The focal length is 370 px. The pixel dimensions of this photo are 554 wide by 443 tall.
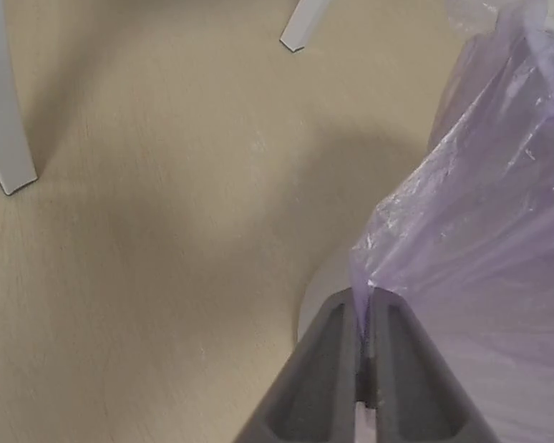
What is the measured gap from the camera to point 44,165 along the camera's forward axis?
0.26 meters

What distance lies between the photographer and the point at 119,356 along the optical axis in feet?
0.77

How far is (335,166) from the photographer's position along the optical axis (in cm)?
36.6

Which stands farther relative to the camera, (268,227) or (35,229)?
(268,227)

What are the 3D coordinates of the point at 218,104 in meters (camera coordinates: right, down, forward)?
(-0.058, -0.109, 0.346)

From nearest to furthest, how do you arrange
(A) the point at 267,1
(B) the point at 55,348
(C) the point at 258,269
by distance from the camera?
(B) the point at 55,348 → (C) the point at 258,269 → (A) the point at 267,1

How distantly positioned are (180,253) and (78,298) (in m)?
0.08

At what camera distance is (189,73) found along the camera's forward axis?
34.8 cm

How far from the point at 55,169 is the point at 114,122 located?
2.48 inches

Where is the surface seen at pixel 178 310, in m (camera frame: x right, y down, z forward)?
(-0.066, 0.061, 0.260)

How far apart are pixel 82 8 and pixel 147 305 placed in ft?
0.98

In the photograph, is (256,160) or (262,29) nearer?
(256,160)

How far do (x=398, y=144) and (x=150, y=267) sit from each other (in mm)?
301

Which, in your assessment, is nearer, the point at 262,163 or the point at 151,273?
the point at 151,273

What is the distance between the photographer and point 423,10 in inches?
25.57

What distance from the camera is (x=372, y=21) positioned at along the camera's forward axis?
1.755ft

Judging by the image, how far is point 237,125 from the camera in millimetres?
344

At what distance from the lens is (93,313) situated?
0.784ft

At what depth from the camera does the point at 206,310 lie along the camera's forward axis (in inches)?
10.50

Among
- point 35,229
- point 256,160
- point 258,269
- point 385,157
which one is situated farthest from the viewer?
point 385,157

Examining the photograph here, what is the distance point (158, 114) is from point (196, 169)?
0.06m

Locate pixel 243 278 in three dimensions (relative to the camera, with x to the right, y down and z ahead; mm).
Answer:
(-25, 42, 285)

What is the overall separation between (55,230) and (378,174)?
0.30 meters
